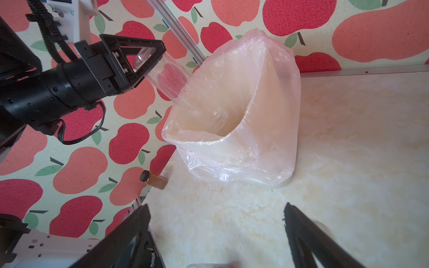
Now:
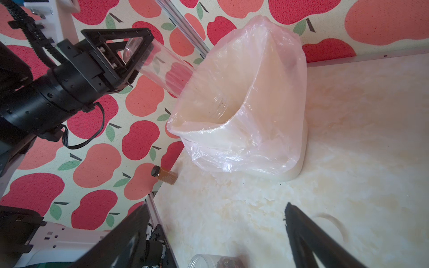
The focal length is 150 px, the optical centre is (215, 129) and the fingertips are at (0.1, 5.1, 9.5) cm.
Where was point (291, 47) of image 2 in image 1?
[286, 63]
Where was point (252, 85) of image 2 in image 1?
[252, 100]
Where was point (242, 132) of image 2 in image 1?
[241, 144]
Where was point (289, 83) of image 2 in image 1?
[285, 98]
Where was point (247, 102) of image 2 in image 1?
[247, 117]
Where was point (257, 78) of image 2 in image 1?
[256, 93]
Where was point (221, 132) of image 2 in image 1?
[220, 145]
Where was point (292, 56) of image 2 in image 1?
[288, 71]
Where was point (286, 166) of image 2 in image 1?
[281, 177]
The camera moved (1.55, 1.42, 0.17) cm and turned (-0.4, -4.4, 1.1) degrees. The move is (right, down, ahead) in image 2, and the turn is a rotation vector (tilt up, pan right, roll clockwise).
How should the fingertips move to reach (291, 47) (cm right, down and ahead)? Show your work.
In image 1: (286, 63)
Lens distortion: small, but non-square pixels can throw off triangulation
Estimated depth ≈ 23.7 cm
Right of the camera ≈ 11.9 cm
Down from the camera ≈ -12.1 cm
Offset = (right, down, depth) - fingertips = (11.9, -12.1, 23.7) - (0.1, 5.1, 9.5) = (11.8, -17.2, 14.2) cm
Between the fingers? no
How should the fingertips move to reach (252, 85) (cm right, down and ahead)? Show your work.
In image 1: (252, 100)
Lens distortion: small
Corrected for the turn = (252, 100) rotated by (0.4, 4.4, -1.1) degrees = (264, 97)
Parallax in x = 264 - 252 = 12 px
Pixels from centre = 264 - 215 = 49 px
Depth = (focal length · move right - pixels from centre · move ahead) / parallax = (150 · 1.55 - 49 · 0.17) / 12 = (232.5 - 8.33) / 12 = 224.17 / 12 = 18.7 cm
Right of the camera ≈ 4.6 cm
Down from the camera ≈ -5.1 cm
Offset = (right, down, depth) - fingertips = (4.6, -5.1, 18.7) - (0.1, 5.1, 9.5) = (4.5, -10.2, 9.2) cm
Between the fingers? no
